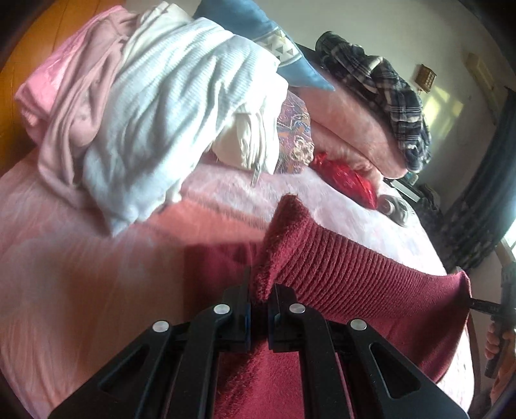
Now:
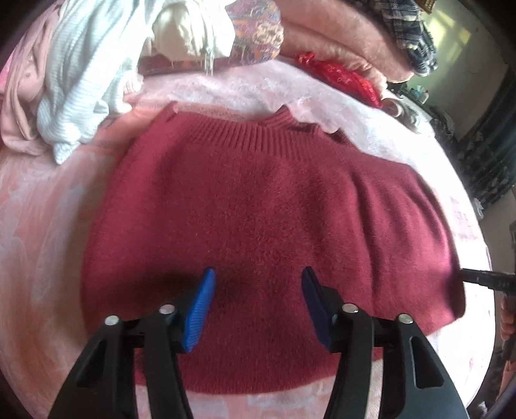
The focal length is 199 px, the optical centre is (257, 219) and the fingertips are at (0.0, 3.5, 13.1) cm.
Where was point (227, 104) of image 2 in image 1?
[265, 217]
